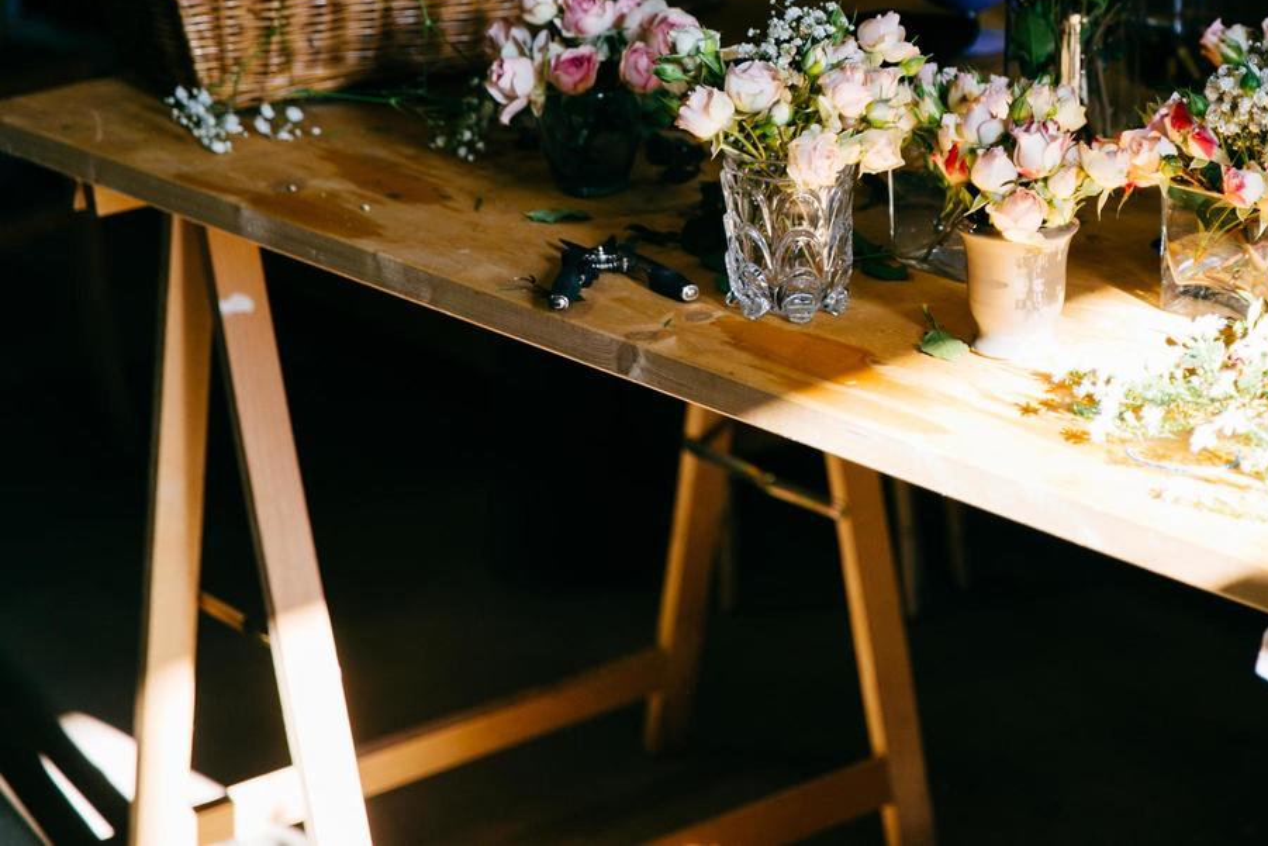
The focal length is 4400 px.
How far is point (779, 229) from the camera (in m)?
3.293
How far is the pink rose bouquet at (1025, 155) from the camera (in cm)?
319.7
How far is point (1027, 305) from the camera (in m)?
3.224
